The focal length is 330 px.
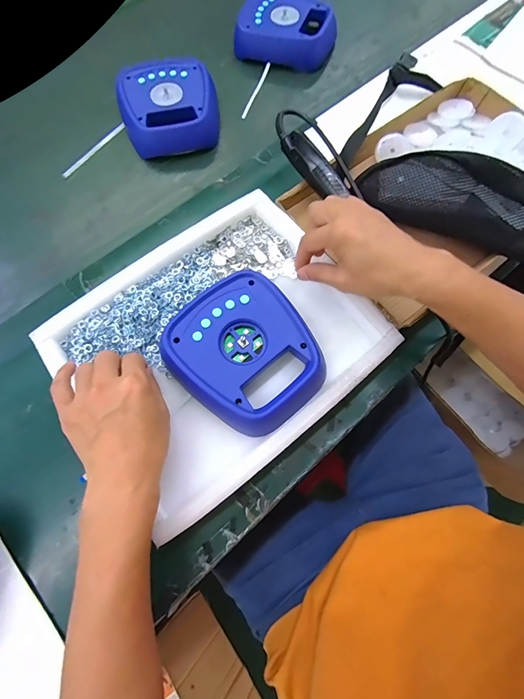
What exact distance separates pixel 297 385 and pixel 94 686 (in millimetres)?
295

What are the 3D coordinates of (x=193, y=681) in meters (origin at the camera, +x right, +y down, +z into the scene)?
(-0.138, 0.669, 0.666)

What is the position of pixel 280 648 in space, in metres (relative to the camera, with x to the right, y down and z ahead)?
(0.024, 0.387, 0.428)

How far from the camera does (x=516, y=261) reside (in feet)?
1.434

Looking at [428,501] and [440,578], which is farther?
[428,501]

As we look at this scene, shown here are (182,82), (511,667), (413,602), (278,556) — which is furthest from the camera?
(182,82)

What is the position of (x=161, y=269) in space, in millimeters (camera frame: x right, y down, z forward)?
(-133, -106, 437)

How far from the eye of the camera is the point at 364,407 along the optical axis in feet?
1.345

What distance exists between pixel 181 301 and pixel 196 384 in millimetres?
119

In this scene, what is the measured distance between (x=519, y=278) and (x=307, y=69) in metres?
0.526

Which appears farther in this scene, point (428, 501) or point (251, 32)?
point (251, 32)

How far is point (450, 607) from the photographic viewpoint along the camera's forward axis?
0.334 meters

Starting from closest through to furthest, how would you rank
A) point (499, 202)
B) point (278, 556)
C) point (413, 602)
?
point (413, 602) → point (499, 202) → point (278, 556)

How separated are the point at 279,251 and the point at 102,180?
324 millimetres

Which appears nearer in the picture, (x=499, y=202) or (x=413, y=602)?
(x=413, y=602)

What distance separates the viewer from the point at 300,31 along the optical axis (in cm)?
59.1

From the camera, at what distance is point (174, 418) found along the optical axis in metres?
0.392

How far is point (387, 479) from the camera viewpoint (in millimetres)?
538

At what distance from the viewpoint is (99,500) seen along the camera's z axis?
0.933 ft

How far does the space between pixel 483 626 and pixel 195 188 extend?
0.633 m

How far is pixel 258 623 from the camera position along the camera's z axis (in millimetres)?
476

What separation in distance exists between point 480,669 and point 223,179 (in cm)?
62.3

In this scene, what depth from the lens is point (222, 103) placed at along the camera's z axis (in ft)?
1.949
